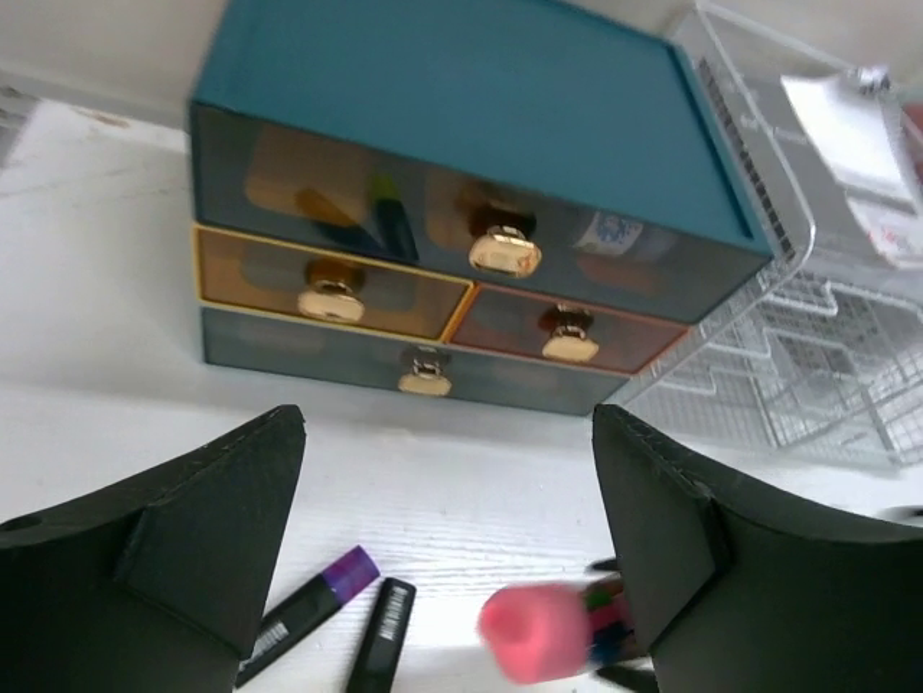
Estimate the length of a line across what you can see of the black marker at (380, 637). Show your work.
Real span ≈ 2.6 cm
Opposite edges: (364, 633), (403, 645)
Apparent span = √((403 − 364)² + (645 − 633)²) = 41 px
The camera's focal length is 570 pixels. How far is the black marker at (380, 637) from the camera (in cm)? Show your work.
Distance = focal length × real span / apparent span = 570 × 2.6 / 41 = 36.1 cm
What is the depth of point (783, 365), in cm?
62.1
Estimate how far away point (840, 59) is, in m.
0.54
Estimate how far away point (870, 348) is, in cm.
51.2
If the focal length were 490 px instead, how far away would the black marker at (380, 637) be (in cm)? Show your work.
Distance = focal length × real span / apparent span = 490 × 2.6 / 41 = 31.1 cm
